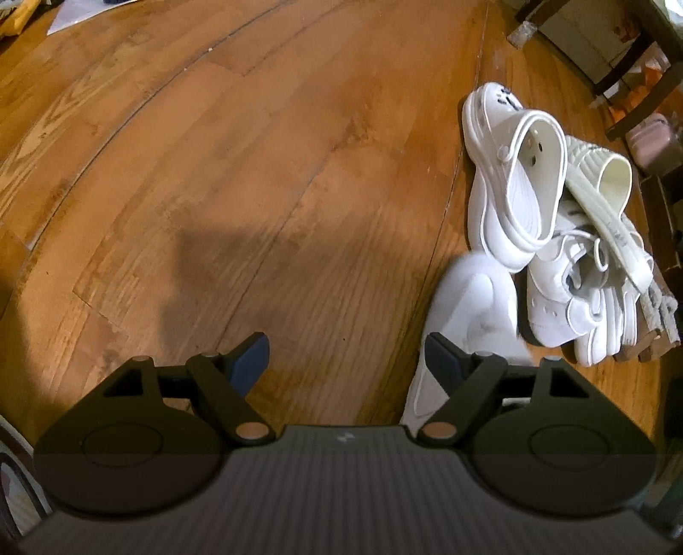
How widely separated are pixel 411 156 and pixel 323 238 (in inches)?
5.72

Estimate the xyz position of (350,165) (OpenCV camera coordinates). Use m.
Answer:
(0.004, -0.097, 0.298)

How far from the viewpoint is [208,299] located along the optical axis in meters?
0.22

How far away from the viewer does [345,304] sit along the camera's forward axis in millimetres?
255

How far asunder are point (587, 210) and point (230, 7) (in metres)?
0.54

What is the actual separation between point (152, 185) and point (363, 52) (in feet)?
1.06

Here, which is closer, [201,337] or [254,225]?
[201,337]

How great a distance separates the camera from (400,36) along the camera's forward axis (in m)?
0.41

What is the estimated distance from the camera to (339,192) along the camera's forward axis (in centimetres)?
28.4

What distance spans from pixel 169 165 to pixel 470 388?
278 millimetres

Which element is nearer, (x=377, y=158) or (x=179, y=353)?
(x=179, y=353)

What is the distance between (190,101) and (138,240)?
0.15 metres

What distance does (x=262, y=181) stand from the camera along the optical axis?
264 mm

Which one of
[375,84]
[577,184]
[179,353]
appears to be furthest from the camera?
[375,84]

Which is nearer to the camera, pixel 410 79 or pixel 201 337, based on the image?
pixel 201 337

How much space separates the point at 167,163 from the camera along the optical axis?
239 mm

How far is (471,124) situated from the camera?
34.6 cm

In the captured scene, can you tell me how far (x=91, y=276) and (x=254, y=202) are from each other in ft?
0.50

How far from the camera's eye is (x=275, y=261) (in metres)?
0.25

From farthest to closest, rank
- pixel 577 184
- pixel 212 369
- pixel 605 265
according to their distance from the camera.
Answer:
pixel 577 184 > pixel 605 265 > pixel 212 369

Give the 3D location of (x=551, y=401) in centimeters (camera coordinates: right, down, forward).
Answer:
(5.1, 3.4, 6.0)

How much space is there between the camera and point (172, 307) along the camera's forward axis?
0.690 ft

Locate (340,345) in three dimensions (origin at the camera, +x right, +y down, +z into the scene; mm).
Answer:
(-4, 63, 244)
